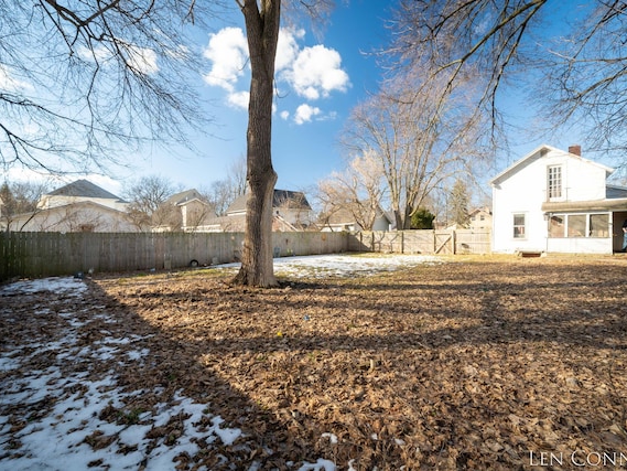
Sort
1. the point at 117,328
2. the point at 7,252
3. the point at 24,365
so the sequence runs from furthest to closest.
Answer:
the point at 7,252, the point at 117,328, the point at 24,365

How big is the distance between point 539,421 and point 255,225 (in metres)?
5.56

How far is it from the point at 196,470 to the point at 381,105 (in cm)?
709

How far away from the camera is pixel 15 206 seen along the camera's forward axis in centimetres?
1519

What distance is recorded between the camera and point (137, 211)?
24084 millimetres

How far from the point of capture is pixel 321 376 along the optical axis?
8.82 ft

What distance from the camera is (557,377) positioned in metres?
2.59

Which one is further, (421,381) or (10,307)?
(10,307)

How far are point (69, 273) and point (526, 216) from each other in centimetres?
2123

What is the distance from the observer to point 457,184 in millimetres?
26182

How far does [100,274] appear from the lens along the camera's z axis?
992 cm

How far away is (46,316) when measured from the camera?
4695mm

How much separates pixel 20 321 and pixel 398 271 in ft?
30.0

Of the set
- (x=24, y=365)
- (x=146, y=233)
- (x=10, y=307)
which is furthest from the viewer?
(x=146, y=233)

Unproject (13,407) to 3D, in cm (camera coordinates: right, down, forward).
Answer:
(-235, 135, 226)

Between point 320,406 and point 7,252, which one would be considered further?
point 7,252

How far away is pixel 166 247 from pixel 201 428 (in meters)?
11.2

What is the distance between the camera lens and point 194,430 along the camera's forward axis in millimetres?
1966

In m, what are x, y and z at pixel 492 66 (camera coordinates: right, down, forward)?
(3.20, -3.02, 5.19)

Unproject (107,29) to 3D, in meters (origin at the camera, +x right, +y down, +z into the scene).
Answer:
(-3.91, -3.90, 5.47)

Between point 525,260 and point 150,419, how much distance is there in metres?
15.4

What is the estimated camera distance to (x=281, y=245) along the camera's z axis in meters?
17.3
